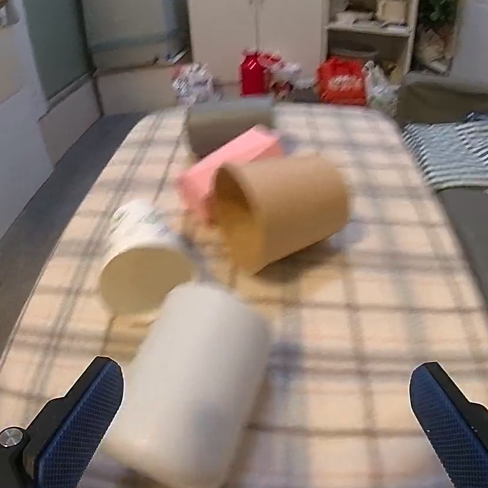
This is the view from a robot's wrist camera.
[request] To crop this photo so the tan cup at 273,208 is cut out but the plain white cup at 195,375 stays in, which side should be trimmed: right or left?
1. left
2. right
[reply] 2
[request] If you traced a finger across the picture starting from its left side, would it hit the tan cup at 273,208 after the plain white cup at 195,375?
1. yes
2. no
[reply] 1
[request] If a robot cleared objects in order of distance from the camera, farthest first, would the plain white cup at 195,375 be cleared before the tan cup at 273,208?
1. no
2. yes
[reply] 1
